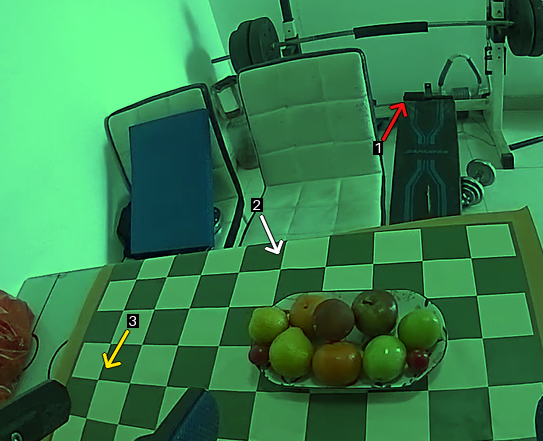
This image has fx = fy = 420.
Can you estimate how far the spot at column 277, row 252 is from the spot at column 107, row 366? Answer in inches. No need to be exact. 15 in
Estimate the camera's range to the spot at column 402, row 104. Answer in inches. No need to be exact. 79 in
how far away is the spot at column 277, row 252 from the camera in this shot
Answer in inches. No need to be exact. 29 in
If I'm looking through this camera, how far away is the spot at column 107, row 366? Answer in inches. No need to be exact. 27 in
